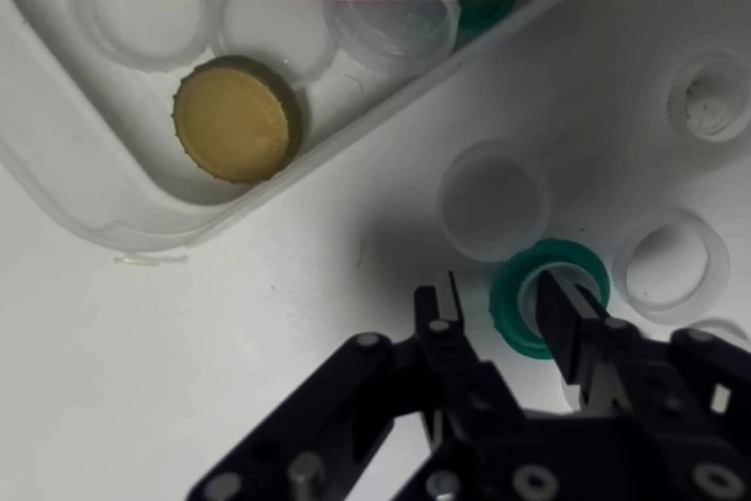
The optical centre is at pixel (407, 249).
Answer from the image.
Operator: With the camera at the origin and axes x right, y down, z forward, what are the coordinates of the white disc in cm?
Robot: (3.2, -1.7, 17.6)
